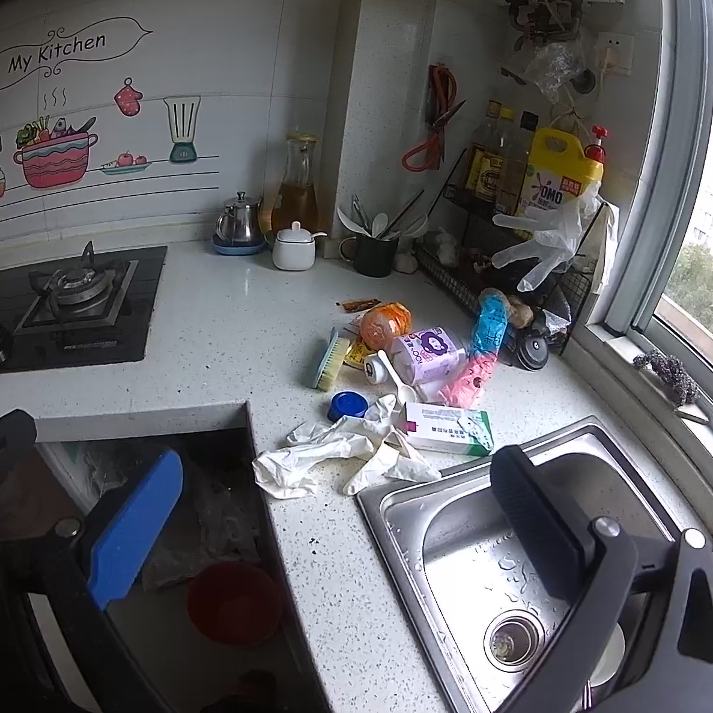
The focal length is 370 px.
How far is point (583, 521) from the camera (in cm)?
6.5
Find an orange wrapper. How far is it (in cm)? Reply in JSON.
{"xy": [386, 320], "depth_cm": 49.5}
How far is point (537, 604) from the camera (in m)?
0.244
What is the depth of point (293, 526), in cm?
29.9
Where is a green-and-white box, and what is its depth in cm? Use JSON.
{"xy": [449, 428], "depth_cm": 38.9}
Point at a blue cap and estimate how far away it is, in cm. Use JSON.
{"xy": [348, 405], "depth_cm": 41.3}
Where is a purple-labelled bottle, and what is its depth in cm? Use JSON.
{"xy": [425, 353], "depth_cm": 45.5}
